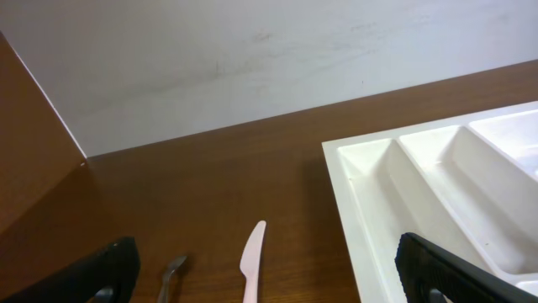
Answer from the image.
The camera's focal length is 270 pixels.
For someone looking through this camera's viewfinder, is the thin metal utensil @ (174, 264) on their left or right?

left

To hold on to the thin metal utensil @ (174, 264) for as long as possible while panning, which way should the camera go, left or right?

left

